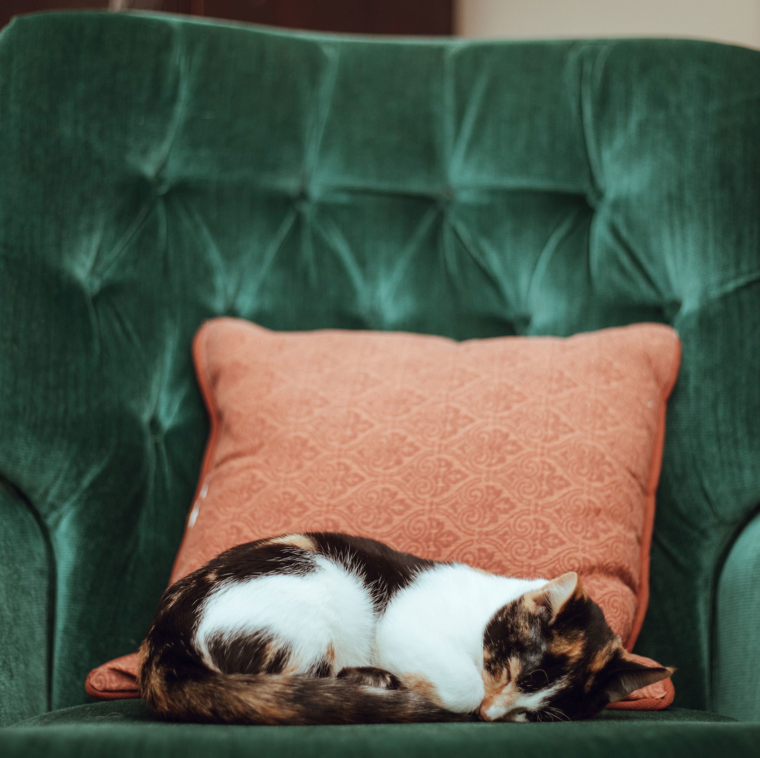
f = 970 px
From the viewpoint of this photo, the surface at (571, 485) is 80 centimeters away.
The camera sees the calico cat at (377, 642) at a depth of 72 centimeters.
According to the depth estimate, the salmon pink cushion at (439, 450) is 81 centimeters from the camera.
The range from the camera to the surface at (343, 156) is 103 centimeters.
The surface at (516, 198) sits 103 centimeters from the camera.
